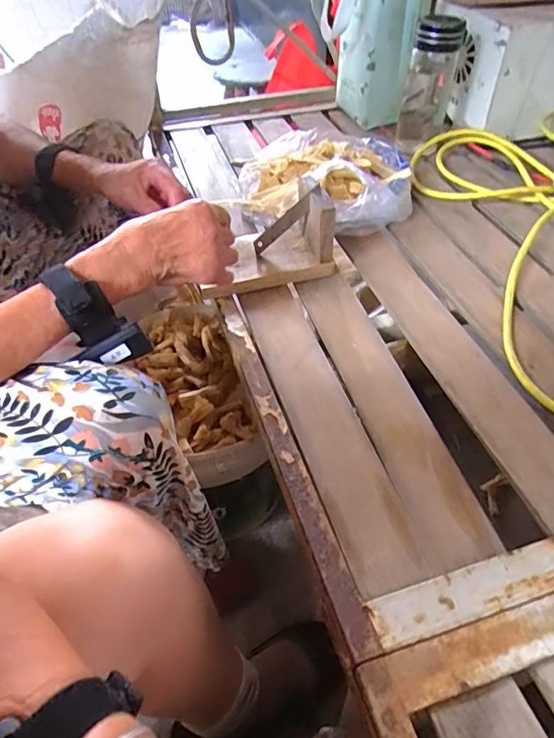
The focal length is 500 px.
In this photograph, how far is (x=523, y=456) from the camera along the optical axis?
0.430 meters

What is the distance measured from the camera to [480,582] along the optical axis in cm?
35.5

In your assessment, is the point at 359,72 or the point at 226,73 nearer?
the point at 359,72

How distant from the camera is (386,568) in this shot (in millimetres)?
365

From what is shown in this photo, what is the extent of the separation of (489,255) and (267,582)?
0.514m

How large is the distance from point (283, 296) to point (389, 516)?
0.930 ft

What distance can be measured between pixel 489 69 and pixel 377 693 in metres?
0.812

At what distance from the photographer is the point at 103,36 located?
595 millimetres

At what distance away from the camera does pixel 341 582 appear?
357 mm

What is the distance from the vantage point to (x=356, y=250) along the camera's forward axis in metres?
0.623

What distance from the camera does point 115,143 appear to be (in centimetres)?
67.8

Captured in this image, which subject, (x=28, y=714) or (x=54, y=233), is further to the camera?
(x=54, y=233)

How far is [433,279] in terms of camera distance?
0.596 m

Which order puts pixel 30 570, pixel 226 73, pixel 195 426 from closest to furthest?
pixel 30 570 < pixel 195 426 < pixel 226 73

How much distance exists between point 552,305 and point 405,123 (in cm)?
41.3

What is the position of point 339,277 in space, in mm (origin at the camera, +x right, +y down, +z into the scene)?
(72, -106, 585)

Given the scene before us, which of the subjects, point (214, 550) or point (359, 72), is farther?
point (359, 72)

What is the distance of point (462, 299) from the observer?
0.573 metres

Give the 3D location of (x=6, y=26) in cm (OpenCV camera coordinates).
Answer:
(-41.3, -52.4, 77.1)

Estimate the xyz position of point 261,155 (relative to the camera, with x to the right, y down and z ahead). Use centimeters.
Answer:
(-2.3, -32.8, 77.3)

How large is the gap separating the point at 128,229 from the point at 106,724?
34.1cm

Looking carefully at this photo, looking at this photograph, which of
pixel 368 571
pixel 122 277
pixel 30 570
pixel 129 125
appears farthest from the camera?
pixel 129 125

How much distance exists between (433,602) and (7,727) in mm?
264
